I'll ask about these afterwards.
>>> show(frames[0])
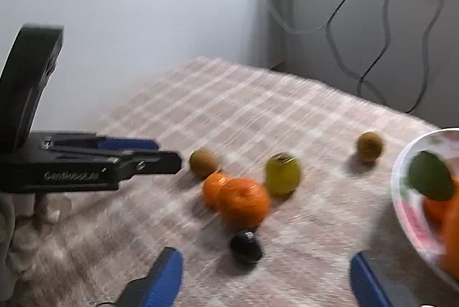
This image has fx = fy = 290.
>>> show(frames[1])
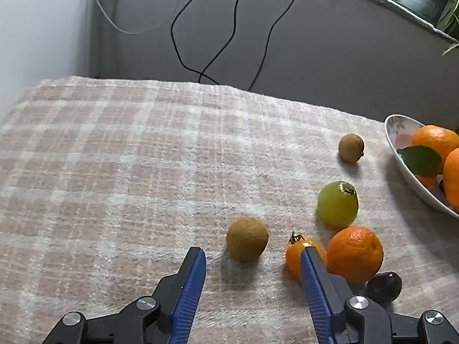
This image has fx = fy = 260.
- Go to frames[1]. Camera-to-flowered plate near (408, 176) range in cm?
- 22.8 cm
